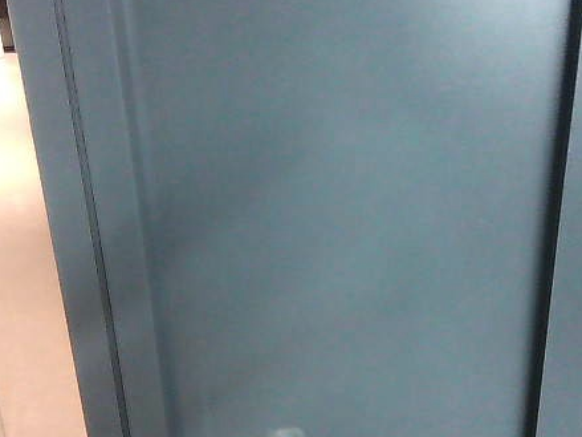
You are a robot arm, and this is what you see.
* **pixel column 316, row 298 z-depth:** 32.1 centimetres
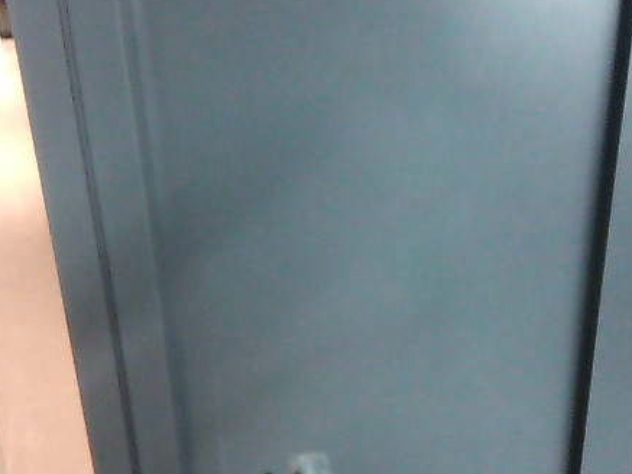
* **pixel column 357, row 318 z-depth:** 32.1 centimetres
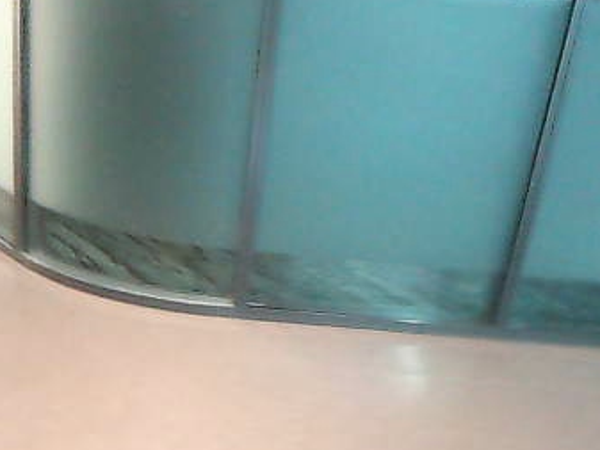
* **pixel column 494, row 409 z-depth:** 230.3 centimetres
